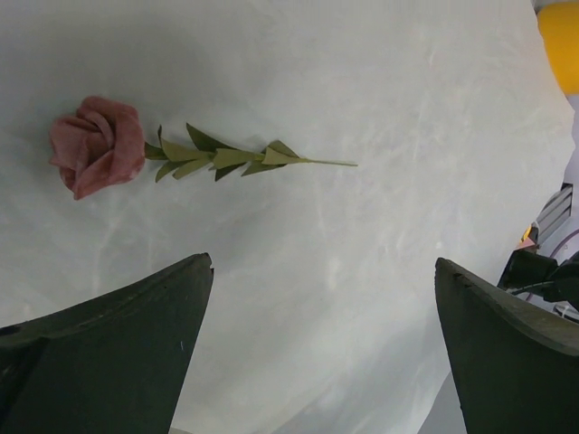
**Could you tell me whether the mauve rose would fit into a gap 2cm wide? True or false?**
False.

